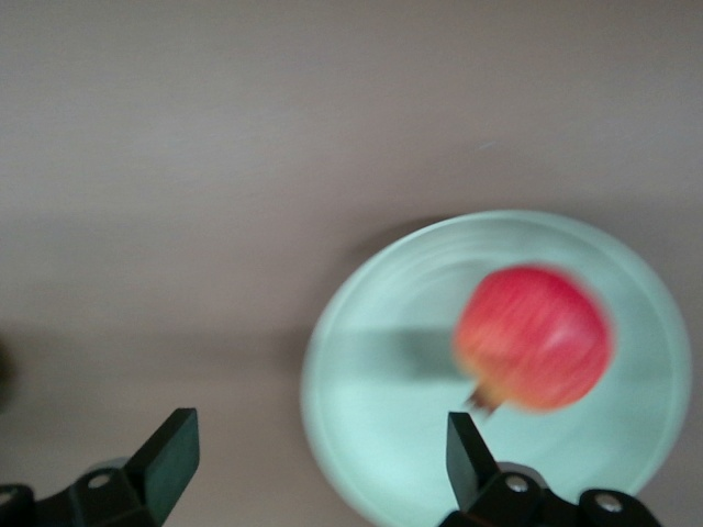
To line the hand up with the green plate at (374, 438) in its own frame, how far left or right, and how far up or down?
Right by 2.5 cm; down by 7.2 cm
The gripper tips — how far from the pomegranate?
11.0 cm
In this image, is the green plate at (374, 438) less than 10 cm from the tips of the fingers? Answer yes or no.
No
